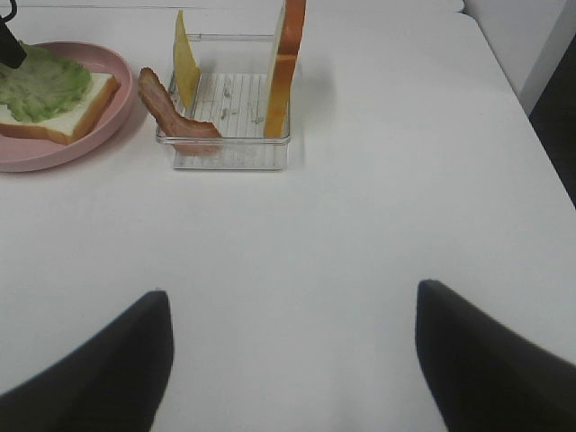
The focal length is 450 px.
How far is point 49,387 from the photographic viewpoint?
0.074 m

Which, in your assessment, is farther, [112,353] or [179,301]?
[179,301]

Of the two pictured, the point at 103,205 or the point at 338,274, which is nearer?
the point at 338,274

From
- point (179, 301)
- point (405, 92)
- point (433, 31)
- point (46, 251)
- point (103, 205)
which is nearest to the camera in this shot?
point (179, 301)

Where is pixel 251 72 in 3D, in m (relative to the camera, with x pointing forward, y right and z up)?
(0.581, -0.046, 0.164)

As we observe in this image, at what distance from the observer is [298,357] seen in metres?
0.344

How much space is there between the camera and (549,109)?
56.8 cm

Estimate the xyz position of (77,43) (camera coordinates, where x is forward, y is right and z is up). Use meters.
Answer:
(0.561, -0.259, 0.192)

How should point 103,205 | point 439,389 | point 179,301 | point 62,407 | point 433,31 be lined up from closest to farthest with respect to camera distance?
point 62,407 < point 439,389 < point 179,301 < point 103,205 < point 433,31

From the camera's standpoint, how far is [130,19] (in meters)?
0.655

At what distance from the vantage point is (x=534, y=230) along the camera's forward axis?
425 millimetres

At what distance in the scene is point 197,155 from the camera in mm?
454

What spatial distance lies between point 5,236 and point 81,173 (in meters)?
0.092

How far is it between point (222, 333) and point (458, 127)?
13.78 inches

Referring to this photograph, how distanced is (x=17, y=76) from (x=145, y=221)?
10.16 inches

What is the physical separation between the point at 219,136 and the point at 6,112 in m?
0.230

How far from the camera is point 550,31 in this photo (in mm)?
499

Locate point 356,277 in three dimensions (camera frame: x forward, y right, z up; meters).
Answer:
(0.389, 0.060, -0.068)

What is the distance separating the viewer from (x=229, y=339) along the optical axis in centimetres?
35.3

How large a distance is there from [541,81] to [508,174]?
15.4cm

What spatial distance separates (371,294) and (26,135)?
395 mm

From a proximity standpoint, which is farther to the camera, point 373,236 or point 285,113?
point 285,113

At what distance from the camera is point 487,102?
0.548 meters
